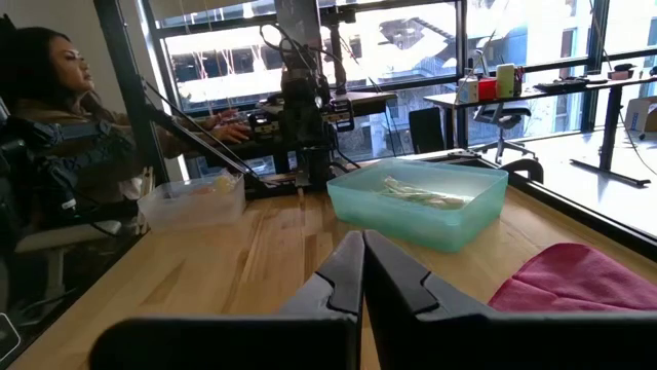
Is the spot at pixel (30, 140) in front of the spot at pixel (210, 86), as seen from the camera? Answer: yes
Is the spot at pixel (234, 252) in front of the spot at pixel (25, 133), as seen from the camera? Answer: yes
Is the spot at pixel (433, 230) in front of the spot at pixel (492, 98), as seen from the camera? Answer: yes
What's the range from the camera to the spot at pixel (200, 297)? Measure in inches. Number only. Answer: 16.7
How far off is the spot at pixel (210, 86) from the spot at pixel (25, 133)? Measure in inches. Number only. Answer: 119.0
